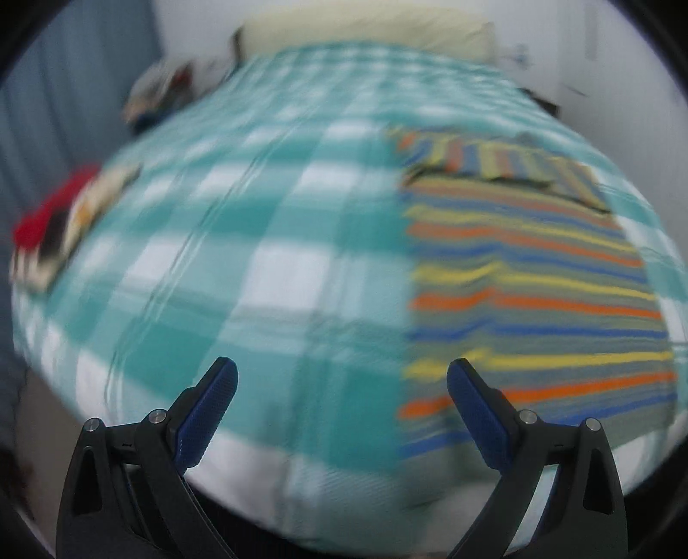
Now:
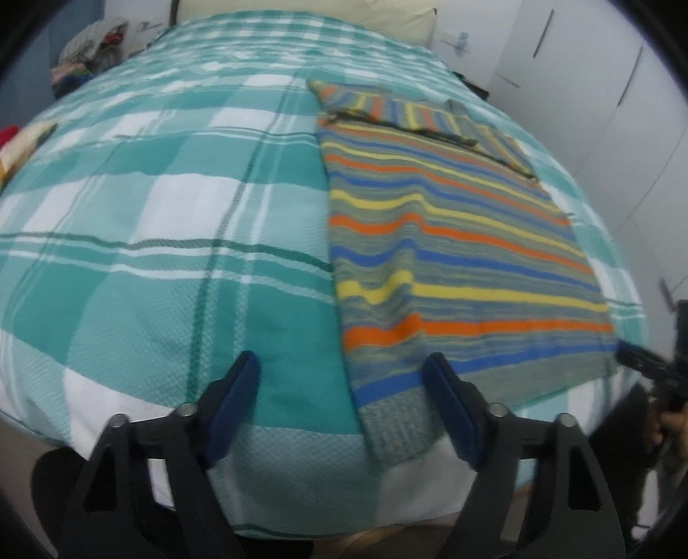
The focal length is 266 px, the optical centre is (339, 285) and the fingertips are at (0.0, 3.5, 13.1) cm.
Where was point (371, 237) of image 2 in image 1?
[452, 312]
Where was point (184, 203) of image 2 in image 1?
[283, 275]
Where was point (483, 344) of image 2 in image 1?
[542, 409]
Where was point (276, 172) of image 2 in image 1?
[364, 240]
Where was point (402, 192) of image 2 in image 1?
[482, 260]
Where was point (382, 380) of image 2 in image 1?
[433, 436]
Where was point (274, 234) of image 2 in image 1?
[365, 310]
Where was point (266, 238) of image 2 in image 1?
[358, 313]
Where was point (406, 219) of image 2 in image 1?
[485, 291]
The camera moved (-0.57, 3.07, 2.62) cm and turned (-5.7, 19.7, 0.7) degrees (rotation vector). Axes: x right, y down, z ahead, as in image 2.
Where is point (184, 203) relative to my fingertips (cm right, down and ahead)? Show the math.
Same point in image 1: (283, 275)
Lens distortion: too large to triangulate
Estimated depth ≈ 15.8 cm
Right of the camera ≈ -10.9 cm
Down from the camera ≈ -5.8 cm
From the fingertips = (right, down, depth) - fingertips = (-10.9, -5.8, 15.8) - (0.0, 3.5, 13.1) = (-10.9, -9.3, 2.7) cm
Would the fingertips close on that exact spot? no
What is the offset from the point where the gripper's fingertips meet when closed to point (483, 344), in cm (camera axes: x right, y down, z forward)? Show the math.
Same point in image 1: (542, 409)
Lens distortion: too large to triangulate
Estimated depth ≈ 14.2 cm
Right of the camera ≈ 8.7 cm
Down from the camera ≈ 3.6 cm
From the fingertips = (right, down, depth) - fingertips = (8.7, 3.6, 14.2) - (0.0, 3.5, 13.1) = (8.7, 0.1, 1.1) cm
Would the fingertips close on that exact spot? no
